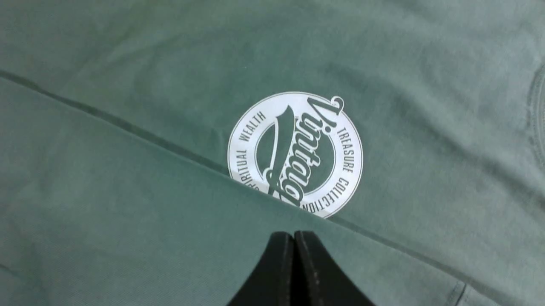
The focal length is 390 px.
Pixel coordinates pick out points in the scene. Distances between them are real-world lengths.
how far apart point (262, 149) and point (409, 258)
Reply in plain English. About 107 mm apart.
What's the straight distance from point (503, 129) over to point (485, 146)? Reply in plain English. Around 16 mm, point to point.
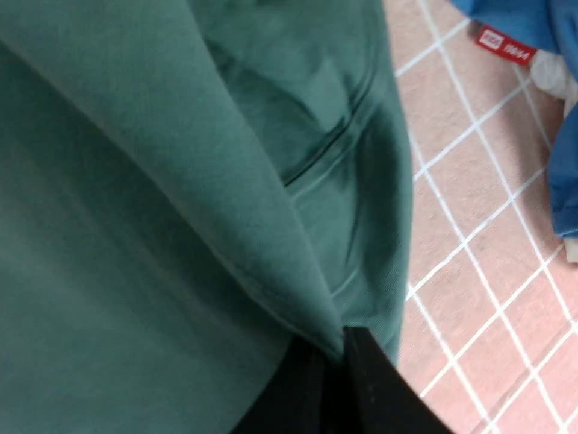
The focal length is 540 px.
how far apart point (365, 402) and point (565, 175)
Reply in plain English. About 257 mm apart.
What's the straight distance from point (105, 307) over to point (5, 293)? Reply in plain English. Around 32 mm, point to point.
